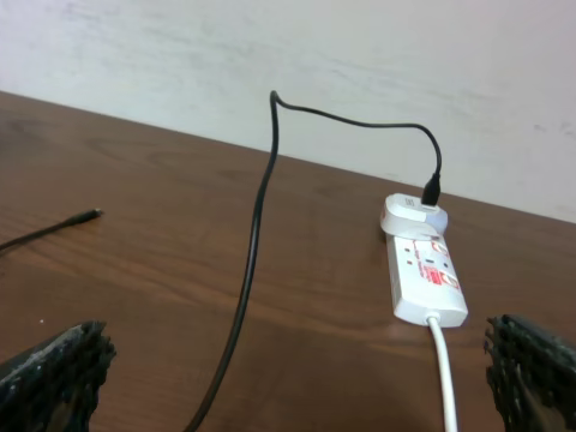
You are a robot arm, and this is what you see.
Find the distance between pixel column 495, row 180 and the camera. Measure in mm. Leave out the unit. 606
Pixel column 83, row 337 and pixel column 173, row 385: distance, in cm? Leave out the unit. 19.9
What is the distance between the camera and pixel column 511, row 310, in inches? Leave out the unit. 15.4
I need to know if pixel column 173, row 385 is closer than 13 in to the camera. Yep.
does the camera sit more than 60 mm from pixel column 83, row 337 Yep.
